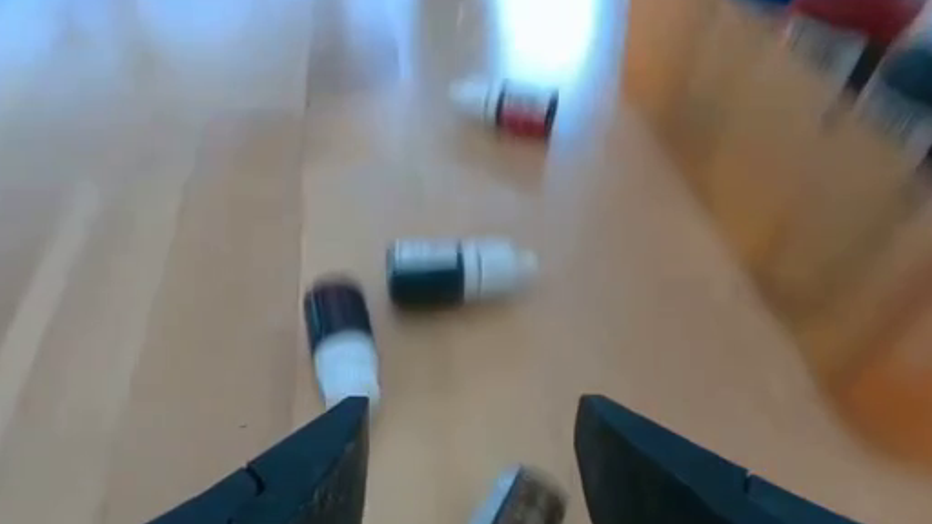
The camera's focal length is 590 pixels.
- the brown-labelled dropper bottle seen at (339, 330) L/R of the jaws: left
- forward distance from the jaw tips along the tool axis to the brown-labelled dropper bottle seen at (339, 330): 59 mm
